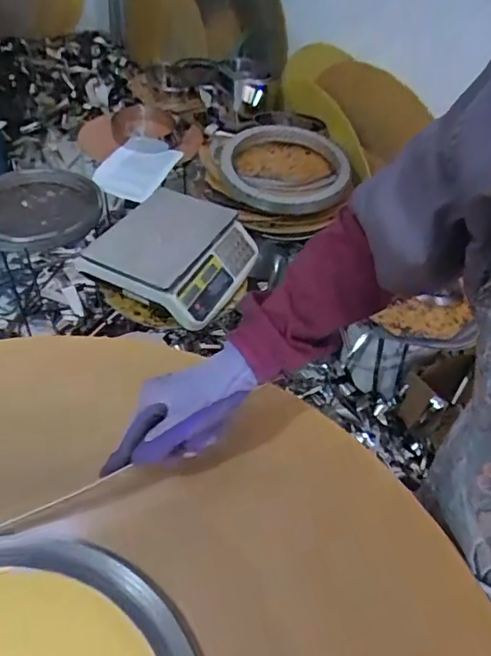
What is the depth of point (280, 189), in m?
1.421
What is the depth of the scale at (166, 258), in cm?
124.1
